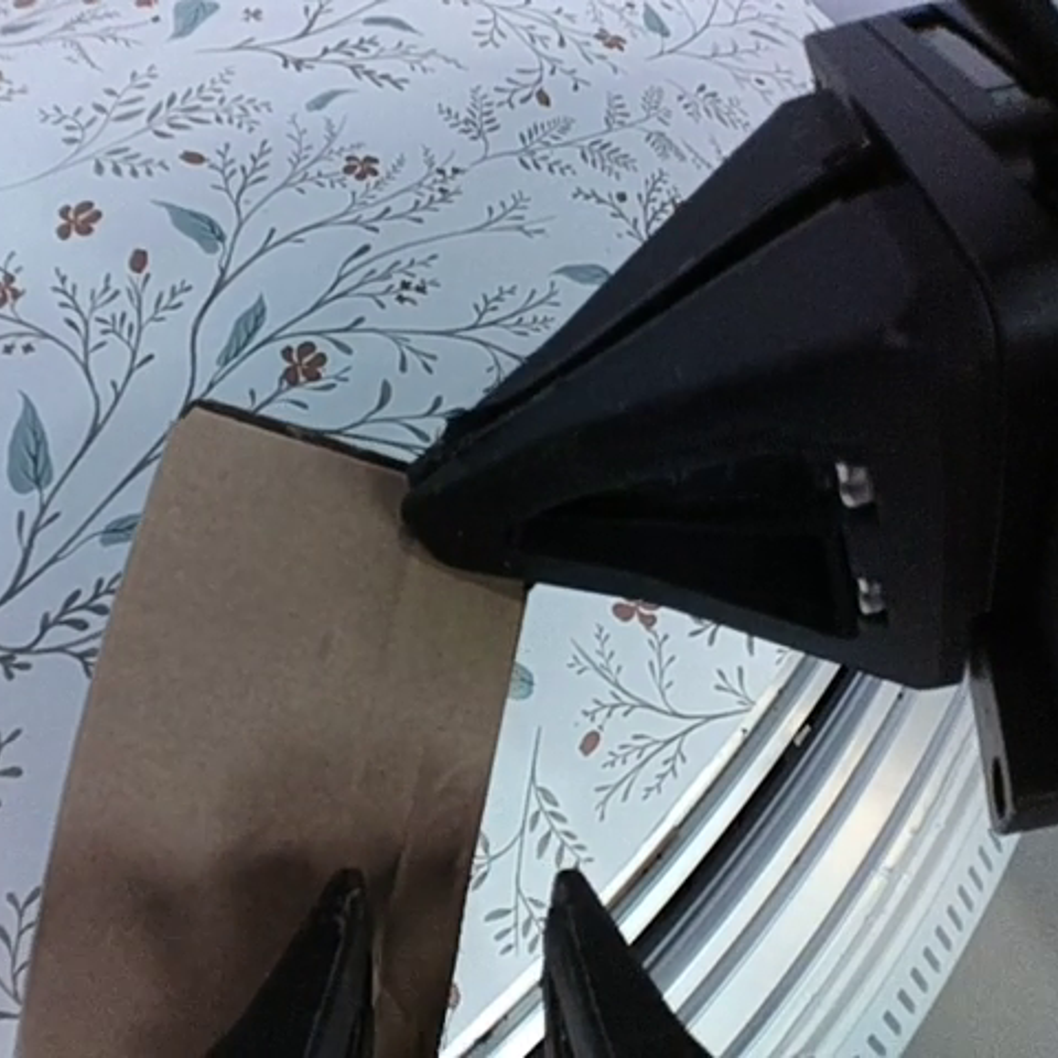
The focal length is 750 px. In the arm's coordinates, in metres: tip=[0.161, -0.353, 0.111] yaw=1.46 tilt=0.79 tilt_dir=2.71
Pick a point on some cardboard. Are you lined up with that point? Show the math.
Cardboard: pixel (298, 693)
Spot straight below the gripper: (448, 900)
Error right in the image: about -0.021 m
Error up in the image: about 0.029 m
Image right, in the arm's axes = (cos(yaw), sin(yaw)) = (cos(1.46), sin(1.46)) = (0.111, 0.994)
Image up, in the arm's axes = (-sin(yaw), cos(yaw)) = (-0.994, 0.111)
Move = error right * image right + error up * image up = -0.021 * (0.111, 0.994) + 0.029 * (-0.994, 0.111) = (-0.031, -0.018) m
Target = tip + move = (0.161, -0.353) + (-0.031, -0.018) = (0.130, -0.371) m
Length of the move = sqrt((-0.031)^2 + (-0.018)^2) = 0.036 m
Lined up (within 0.02 m)? 0.036 >= 0.02, so no
